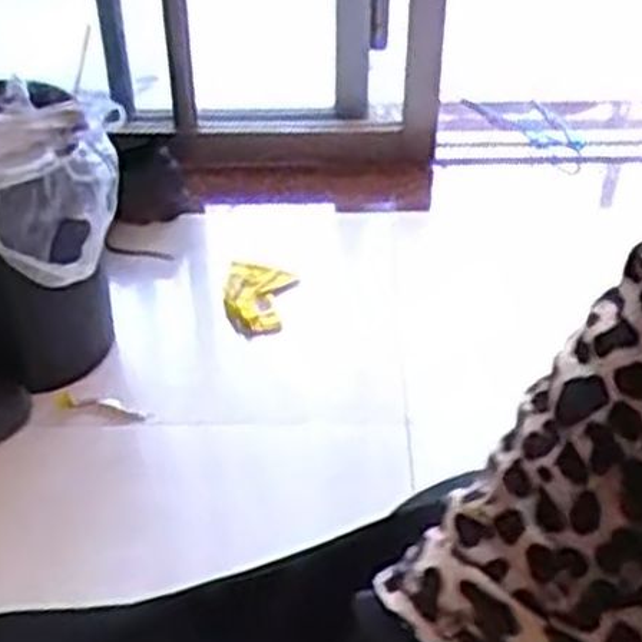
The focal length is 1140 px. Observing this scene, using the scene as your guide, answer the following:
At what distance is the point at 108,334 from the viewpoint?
135.2 cm

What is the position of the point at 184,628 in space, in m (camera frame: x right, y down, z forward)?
(-0.061, 0.136, 0.497)

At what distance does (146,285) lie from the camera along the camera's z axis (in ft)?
5.375

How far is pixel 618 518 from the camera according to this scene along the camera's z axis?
0.973 feet

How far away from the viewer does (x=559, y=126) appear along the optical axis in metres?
1.819

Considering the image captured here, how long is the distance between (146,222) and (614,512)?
4.310ft

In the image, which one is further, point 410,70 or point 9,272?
point 410,70

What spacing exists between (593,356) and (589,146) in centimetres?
158.5

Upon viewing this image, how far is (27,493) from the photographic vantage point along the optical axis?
1300 millimetres

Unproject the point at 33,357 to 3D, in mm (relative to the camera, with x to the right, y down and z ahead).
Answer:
(-332, 42, 1317)

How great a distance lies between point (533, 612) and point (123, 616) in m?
0.254

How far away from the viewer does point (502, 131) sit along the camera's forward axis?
1.777 metres

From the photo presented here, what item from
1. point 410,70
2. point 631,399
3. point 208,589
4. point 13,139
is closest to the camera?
point 631,399

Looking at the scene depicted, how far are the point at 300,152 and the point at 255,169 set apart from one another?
0.079 metres

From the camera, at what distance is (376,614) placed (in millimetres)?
323

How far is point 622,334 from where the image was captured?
1.012 ft

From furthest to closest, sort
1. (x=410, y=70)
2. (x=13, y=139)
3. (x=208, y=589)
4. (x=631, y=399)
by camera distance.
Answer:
1. (x=410, y=70)
2. (x=13, y=139)
3. (x=208, y=589)
4. (x=631, y=399)

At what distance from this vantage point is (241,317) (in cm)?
143.8

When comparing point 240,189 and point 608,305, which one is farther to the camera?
point 240,189

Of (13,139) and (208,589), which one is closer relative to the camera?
(208,589)

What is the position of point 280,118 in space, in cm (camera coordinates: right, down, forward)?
(-5.8, -28.9, 165.4)

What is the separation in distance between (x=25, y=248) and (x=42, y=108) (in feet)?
0.486

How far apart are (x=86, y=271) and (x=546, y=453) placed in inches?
38.98
